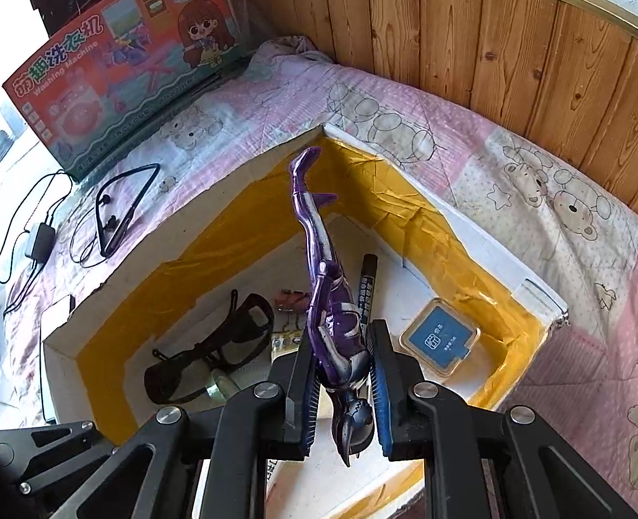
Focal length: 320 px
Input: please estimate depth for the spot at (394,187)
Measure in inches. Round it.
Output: 8 in
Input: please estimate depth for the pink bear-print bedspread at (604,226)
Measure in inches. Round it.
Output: 10 in
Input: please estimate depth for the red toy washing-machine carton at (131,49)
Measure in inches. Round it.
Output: 17 in
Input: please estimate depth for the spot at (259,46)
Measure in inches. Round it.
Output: 23 in
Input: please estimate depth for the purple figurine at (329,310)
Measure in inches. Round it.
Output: 4 in
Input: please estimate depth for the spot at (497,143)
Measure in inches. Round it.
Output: 14 in
